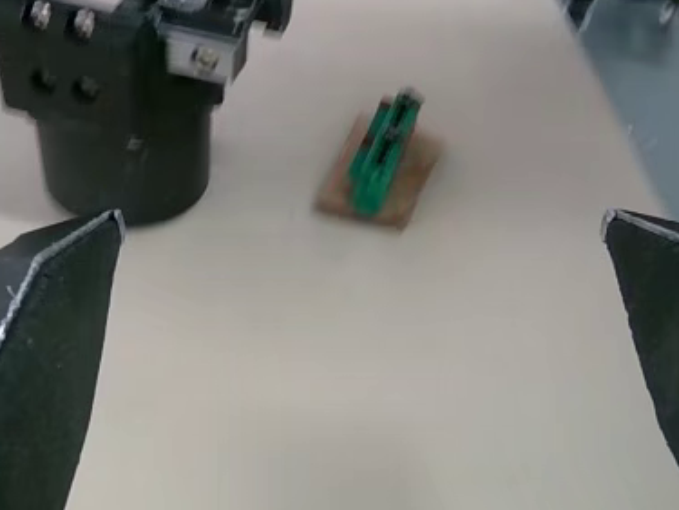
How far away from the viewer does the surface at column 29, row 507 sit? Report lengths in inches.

Around 2.8 inches

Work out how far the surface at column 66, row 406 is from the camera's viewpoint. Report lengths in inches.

Around 3.2 inches

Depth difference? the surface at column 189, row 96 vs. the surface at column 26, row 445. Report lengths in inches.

Around 3.9 inches

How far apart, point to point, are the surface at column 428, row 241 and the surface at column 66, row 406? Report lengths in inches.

Around 5.5 inches

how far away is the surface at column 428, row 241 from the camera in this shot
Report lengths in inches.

Around 8.2 inches

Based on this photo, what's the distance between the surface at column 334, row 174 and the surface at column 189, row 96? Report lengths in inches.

Around 2.5 inches

